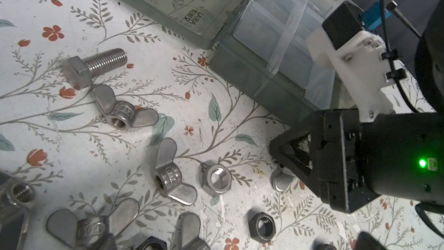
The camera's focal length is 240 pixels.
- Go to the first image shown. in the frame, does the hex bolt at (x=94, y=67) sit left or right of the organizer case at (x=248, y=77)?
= left
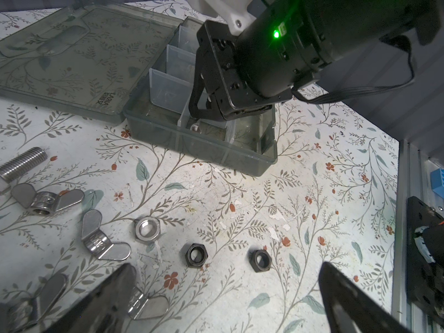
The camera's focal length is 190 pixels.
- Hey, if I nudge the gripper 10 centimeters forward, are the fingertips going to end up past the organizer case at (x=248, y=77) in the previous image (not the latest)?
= No
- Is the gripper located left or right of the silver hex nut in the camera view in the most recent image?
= right
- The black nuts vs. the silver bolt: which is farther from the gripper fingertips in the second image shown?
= silver bolt
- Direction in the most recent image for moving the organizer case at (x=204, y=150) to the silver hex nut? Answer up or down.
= down
